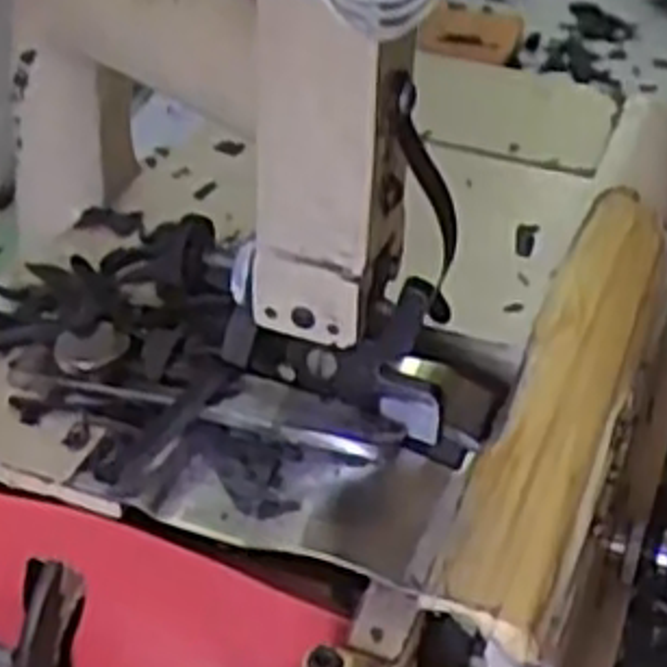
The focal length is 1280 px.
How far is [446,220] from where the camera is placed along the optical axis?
38.7cm

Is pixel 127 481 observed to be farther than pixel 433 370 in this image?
No

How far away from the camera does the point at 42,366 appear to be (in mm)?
456

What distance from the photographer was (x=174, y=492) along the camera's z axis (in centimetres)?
41.9

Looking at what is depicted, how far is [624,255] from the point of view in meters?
0.54

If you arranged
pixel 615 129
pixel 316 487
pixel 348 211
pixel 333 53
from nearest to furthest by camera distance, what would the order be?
pixel 333 53
pixel 348 211
pixel 316 487
pixel 615 129

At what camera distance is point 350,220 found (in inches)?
14.76

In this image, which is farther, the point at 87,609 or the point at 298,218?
the point at 87,609

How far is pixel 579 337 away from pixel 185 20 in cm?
18.7

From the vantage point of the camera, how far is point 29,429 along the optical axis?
0.43m

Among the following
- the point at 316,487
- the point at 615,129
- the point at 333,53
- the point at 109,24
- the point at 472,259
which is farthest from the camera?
the point at 615,129

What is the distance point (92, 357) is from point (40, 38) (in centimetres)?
14.1

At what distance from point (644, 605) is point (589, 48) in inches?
31.57

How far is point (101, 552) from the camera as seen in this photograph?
16.73 inches

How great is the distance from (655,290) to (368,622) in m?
0.23

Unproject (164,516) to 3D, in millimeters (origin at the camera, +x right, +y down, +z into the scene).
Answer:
(-53, 58, 412)

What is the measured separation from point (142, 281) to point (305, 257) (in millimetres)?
132

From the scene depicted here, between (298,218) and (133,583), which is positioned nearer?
(298,218)

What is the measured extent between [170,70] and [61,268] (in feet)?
0.35

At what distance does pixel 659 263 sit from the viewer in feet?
1.83

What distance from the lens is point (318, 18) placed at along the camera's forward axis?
0.34 m

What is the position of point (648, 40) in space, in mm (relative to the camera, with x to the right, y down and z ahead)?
(311, -290, 1249)

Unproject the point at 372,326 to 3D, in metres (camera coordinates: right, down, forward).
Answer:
(0.013, -0.002, 0.407)
